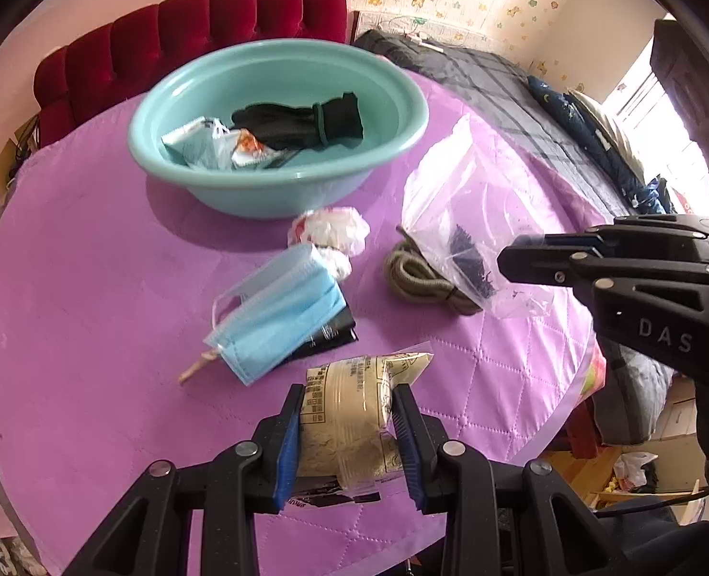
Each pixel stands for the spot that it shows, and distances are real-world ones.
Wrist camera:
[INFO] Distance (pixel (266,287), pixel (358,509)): 17.6 centimeters
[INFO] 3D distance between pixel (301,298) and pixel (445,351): 13.1 centimeters
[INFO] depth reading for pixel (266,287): 17.9 centimeters
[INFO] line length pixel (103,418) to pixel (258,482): 21.2 centimeters
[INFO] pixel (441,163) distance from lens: 14.4 centimeters
